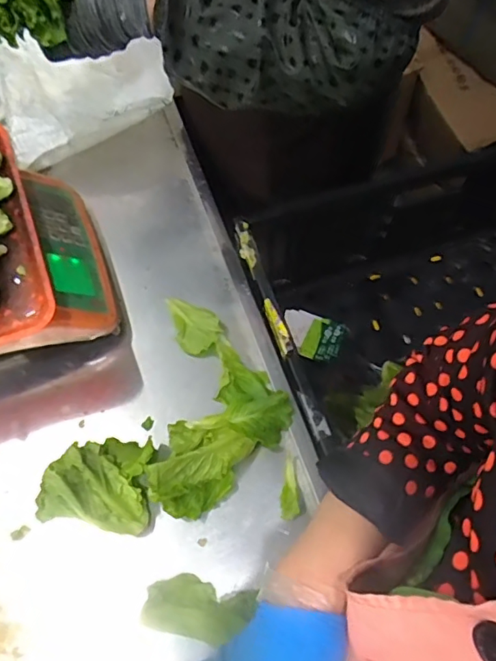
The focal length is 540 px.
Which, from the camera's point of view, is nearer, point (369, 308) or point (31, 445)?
point (31, 445)

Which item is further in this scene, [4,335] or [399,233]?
[399,233]

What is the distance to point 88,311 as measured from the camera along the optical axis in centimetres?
63.4

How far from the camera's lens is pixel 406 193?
2.503ft

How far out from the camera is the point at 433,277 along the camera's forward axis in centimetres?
91.8

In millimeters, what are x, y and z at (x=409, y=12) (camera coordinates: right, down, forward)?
(141, -272, 475)

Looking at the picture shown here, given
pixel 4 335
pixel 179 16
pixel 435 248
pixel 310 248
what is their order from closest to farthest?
pixel 179 16
pixel 4 335
pixel 310 248
pixel 435 248

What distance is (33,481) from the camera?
0.60m

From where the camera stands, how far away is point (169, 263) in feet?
2.34

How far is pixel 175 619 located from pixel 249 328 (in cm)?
33.1

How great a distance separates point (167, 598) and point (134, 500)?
102 mm

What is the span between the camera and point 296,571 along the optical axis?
1.130ft

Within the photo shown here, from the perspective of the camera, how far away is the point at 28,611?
1.802 feet

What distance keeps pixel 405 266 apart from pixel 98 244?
0.51 m

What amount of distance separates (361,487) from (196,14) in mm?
440

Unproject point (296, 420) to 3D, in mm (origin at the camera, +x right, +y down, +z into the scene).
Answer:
(58, 106, 607)

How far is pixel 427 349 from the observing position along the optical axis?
1.351ft

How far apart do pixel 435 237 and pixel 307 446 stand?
51.5 centimetres

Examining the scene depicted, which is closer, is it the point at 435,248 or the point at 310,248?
the point at 310,248

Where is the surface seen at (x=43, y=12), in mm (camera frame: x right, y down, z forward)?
(-171, -267, 488)

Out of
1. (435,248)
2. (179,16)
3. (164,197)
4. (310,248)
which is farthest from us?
(435,248)

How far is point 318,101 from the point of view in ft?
1.78

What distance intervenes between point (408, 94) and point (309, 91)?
88.8 centimetres
